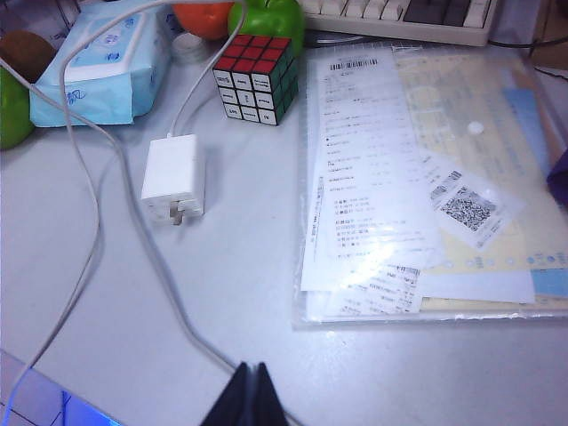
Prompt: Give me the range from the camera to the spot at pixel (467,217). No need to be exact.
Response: About 29 cm

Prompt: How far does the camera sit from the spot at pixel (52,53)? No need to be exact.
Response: About 45 cm

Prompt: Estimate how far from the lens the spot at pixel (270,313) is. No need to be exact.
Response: About 28 cm

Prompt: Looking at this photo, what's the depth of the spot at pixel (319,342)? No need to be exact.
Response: About 26 cm

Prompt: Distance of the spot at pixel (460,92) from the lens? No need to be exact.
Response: About 37 cm

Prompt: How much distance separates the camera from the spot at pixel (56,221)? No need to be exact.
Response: About 36 cm

